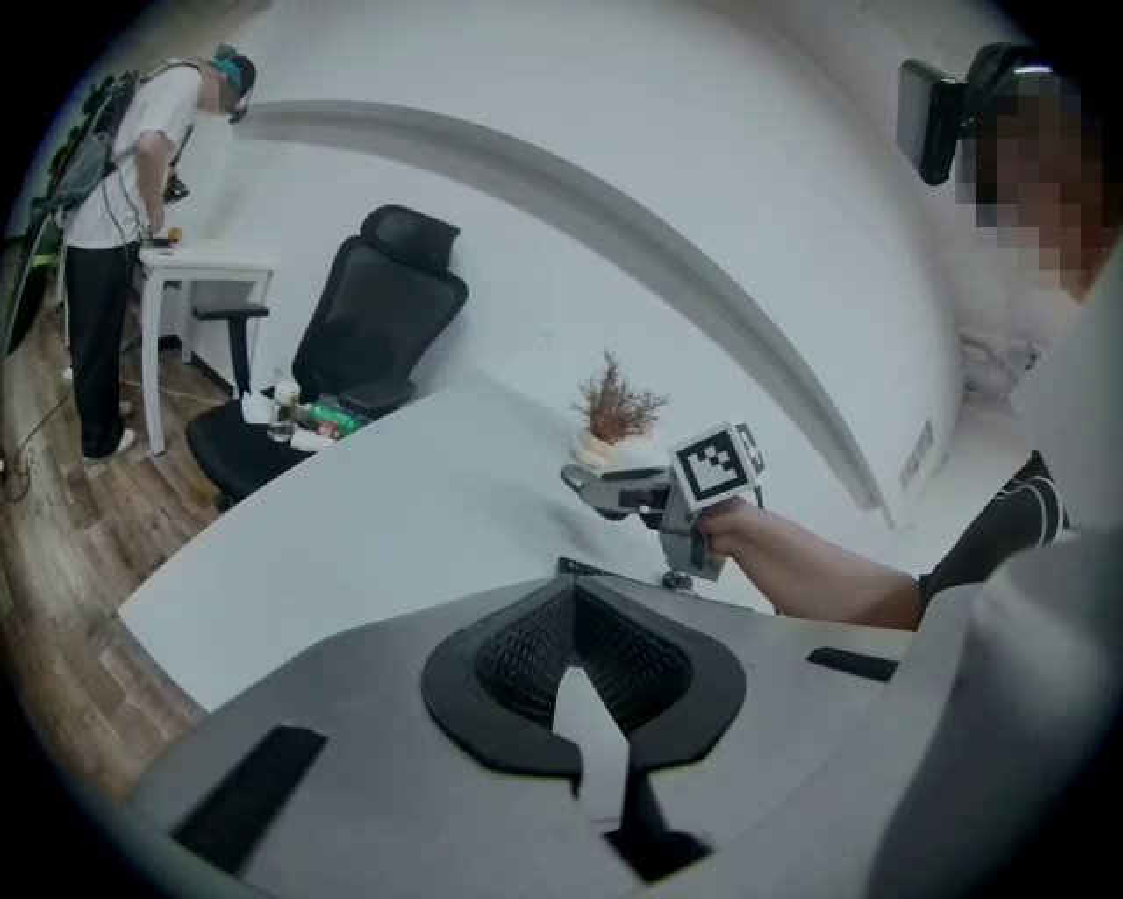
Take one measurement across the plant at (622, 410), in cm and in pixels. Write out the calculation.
True span: about 20.2 cm
Edge pixels: (586, 382), (648, 431)
Span in the image = sqrt((648 - 586)^2 + (431 - 382)^2) = 79 px
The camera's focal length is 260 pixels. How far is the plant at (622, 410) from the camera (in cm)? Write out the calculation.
Distance from the camera = focal length * true span / span in the image = 260 * 20.2 / 79 = 66.5 cm
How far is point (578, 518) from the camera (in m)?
0.44
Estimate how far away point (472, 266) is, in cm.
77.8
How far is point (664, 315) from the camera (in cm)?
87.4
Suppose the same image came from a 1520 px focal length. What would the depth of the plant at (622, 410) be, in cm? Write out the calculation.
Distance from the camera = focal length * true span / span in the image = 1520 * 20.2 / 79 = 388.7 cm
